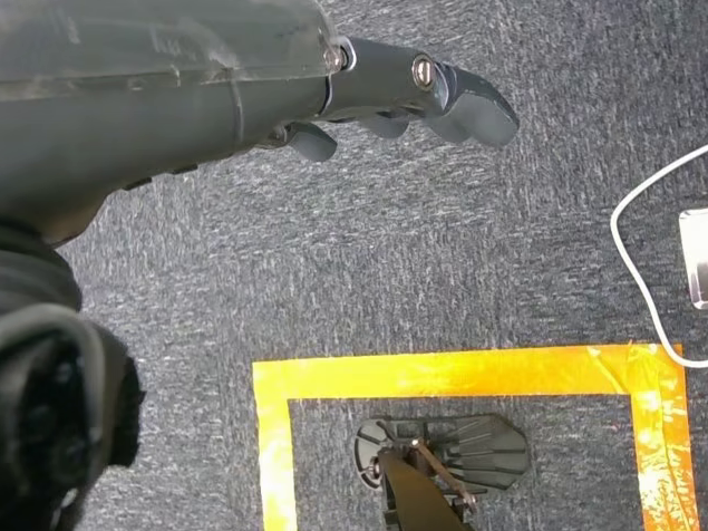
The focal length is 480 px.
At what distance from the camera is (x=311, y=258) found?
0.66m

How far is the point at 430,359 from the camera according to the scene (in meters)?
0.60

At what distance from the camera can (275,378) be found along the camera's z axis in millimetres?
681

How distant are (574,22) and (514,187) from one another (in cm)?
20.1

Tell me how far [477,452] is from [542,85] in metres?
0.44

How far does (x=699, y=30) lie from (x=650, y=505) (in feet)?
1.73

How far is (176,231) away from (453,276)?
1.387ft

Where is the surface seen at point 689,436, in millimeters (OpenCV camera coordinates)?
(368, 188, 493)

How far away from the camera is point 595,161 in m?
0.53

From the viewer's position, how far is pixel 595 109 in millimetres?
525

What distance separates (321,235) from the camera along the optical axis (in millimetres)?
658

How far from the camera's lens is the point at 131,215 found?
30.62 inches

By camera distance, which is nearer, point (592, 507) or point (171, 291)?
point (592, 507)

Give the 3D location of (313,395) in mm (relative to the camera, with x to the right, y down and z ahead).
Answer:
(-53, 176, 660)

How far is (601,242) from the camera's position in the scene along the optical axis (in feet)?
1.73

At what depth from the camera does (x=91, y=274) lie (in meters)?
0.81

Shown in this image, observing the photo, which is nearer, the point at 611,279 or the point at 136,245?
the point at 611,279

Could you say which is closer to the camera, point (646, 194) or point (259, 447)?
point (646, 194)

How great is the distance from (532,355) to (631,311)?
12.1cm

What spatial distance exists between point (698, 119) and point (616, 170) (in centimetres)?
9.8

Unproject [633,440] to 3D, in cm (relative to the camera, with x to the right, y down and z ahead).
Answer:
(31.6, 19.8, 51.4)
